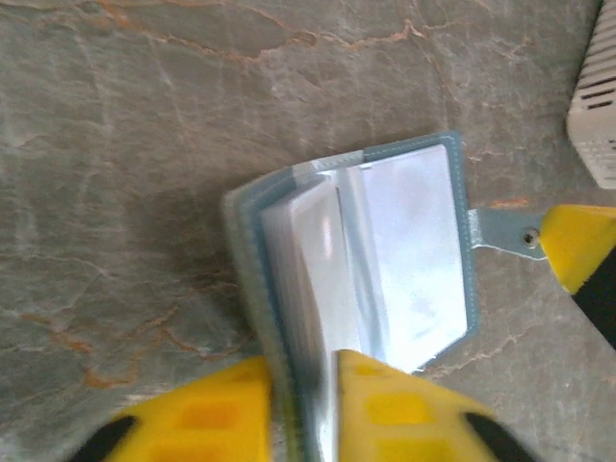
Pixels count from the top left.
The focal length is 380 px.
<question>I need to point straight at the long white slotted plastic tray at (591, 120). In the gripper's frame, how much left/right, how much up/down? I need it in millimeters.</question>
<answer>184 right; 31 up</answer>
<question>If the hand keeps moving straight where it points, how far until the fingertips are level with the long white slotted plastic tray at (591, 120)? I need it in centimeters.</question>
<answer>18.5</answer>
